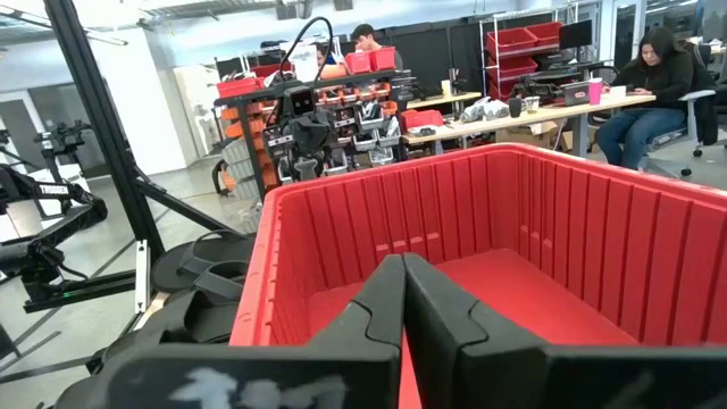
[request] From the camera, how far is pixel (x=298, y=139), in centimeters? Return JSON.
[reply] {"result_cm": 64.2}
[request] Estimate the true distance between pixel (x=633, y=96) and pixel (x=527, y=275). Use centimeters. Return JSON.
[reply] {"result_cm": 303.6}
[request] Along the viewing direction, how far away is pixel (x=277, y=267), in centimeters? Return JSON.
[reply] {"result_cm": 34.2}
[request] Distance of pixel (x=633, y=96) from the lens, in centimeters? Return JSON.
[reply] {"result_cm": 275.1}
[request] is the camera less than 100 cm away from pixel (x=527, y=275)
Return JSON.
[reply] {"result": true}
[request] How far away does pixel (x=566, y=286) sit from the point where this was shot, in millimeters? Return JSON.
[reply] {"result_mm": 468}
